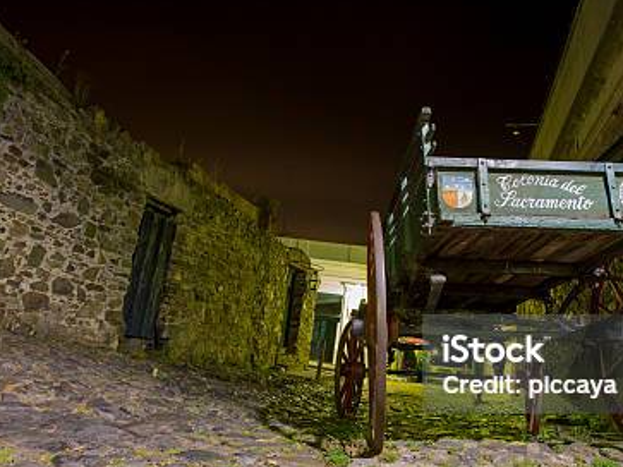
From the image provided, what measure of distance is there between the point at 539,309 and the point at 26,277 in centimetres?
791

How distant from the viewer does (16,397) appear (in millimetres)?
3561

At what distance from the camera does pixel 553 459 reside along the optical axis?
299cm

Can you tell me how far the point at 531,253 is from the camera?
3.28m

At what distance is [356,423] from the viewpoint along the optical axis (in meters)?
4.68

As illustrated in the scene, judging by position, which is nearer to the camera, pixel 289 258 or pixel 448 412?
pixel 448 412

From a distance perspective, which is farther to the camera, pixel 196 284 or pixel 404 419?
pixel 196 284

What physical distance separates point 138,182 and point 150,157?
496 millimetres

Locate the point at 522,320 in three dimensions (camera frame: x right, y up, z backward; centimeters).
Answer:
(158, -65, -371)

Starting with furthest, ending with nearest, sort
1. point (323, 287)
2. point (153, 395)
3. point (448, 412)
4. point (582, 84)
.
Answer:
point (323, 287)
point (582, 84)
point (448, 412)
point (153, 395)

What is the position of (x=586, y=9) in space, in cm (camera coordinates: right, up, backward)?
(455, 369, -834)

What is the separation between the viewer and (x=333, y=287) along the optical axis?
74.0 ft

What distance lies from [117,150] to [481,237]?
19.2 ft

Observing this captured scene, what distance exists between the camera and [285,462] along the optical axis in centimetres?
283

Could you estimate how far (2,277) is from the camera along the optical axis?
566 centimetres

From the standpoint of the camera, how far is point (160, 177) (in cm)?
807

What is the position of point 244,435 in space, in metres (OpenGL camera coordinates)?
(-0.47, -1.42, -3.54)

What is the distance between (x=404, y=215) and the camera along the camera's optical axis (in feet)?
11.8

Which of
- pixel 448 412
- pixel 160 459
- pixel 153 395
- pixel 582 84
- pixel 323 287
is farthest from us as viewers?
pixel 323 287

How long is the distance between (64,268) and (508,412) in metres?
5.63

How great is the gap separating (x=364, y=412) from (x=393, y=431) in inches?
67.9

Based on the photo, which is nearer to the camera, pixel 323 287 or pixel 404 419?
pixel 404 419

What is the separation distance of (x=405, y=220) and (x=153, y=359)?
16.9ft
